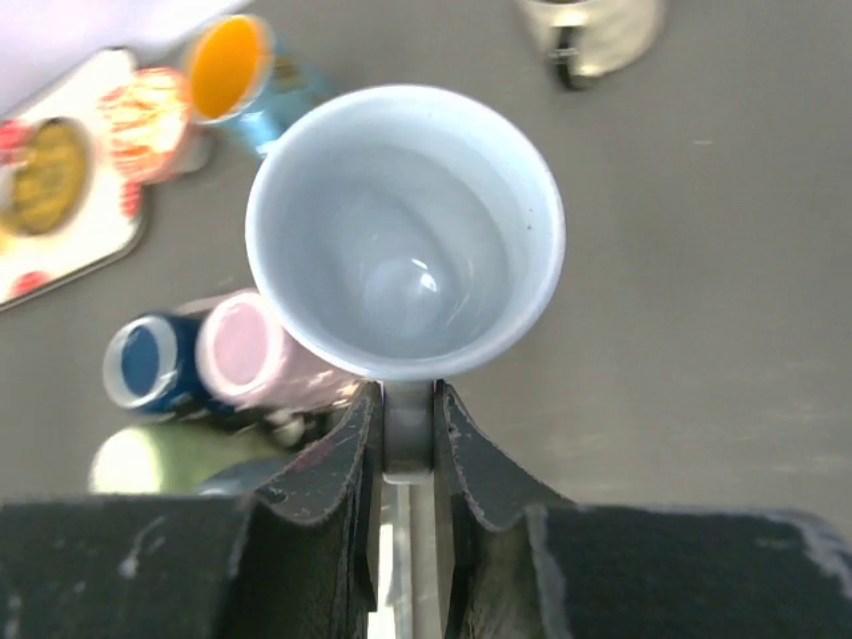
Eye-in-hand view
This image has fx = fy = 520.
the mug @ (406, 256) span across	8 cm.
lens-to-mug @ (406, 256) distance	18 cm.
